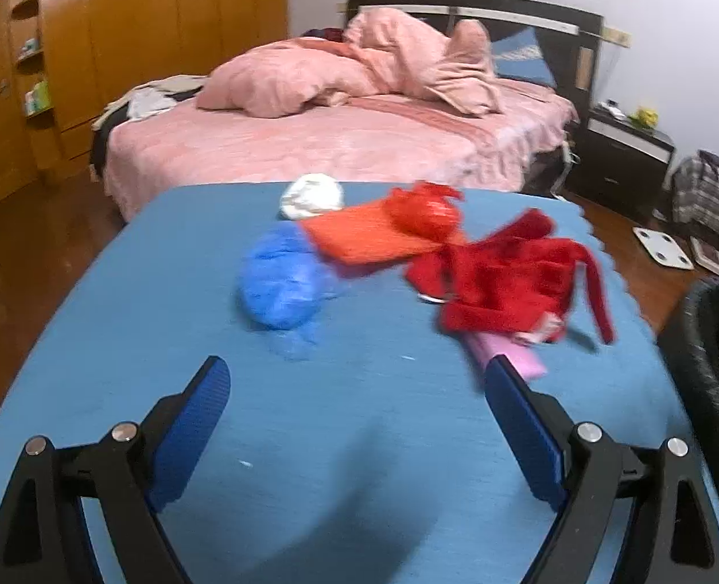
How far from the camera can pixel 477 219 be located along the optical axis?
378 millimetres

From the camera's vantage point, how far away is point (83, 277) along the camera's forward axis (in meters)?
0.30

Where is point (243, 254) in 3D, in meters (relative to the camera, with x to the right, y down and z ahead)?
(-0.113, -0.036, 0.330)

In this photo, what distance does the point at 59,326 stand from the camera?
0.809ft

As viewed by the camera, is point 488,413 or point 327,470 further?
point 488,413

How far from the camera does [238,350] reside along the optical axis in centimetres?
24.3

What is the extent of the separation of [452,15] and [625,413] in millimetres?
2461

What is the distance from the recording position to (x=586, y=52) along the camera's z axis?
1.32m

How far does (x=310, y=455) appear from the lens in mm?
187

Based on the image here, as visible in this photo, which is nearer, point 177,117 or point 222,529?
point 222,529

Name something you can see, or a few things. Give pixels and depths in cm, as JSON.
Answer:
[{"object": "red knitted garment", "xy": [513, 283], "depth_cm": 23.4}, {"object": "crumpled blue bag", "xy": [282, 274], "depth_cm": 24.9}, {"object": "red plastic wad", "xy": [428, 210], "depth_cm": 29.8}, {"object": "white wad", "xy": [311, 195], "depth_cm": 35.1}, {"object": "orange cloth", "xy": [358, 236], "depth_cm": 31.1}]

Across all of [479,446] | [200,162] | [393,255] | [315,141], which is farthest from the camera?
[315,141]

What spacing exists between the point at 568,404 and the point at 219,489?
22.8cm

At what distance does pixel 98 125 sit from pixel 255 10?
7.599 feet

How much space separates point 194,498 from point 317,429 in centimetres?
8.6

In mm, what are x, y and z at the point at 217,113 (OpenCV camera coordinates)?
(-464, -576, 977)

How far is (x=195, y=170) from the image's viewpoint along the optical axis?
0.61 m

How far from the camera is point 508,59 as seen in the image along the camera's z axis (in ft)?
4.87
